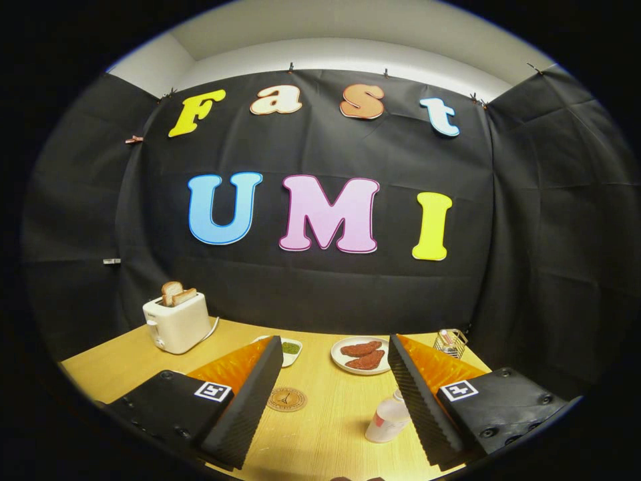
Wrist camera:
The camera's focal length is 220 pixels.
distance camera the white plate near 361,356 54 cm
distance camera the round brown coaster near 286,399 35 cm
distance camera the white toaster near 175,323 46 cm
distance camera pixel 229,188 79 cm
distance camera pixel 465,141 76 cm
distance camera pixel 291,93 79 cm
